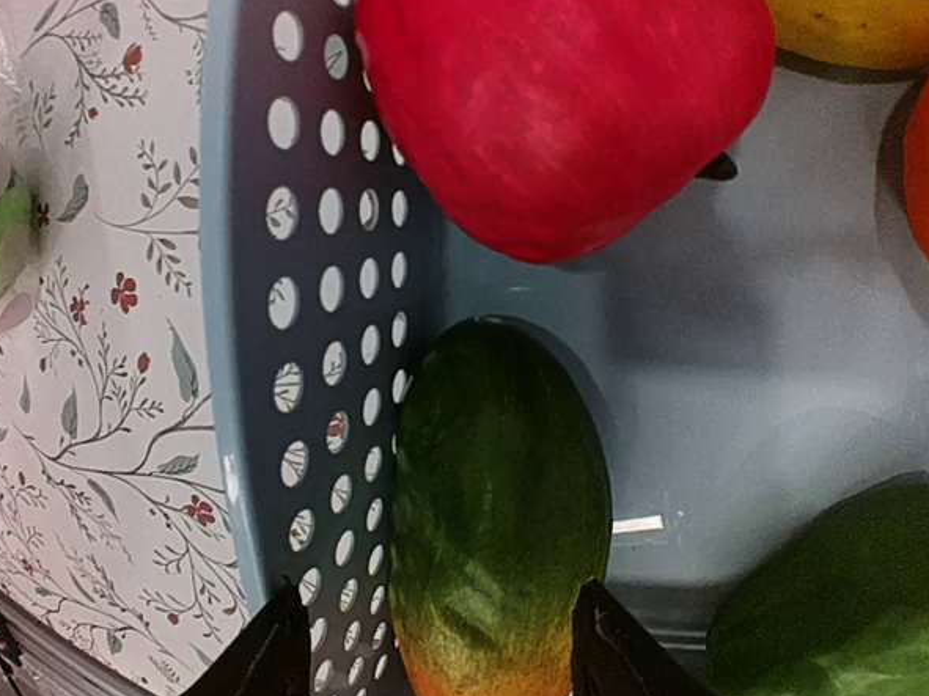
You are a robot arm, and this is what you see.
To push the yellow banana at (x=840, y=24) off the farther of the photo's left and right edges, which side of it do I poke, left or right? right
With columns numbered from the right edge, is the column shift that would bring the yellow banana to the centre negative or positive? positive
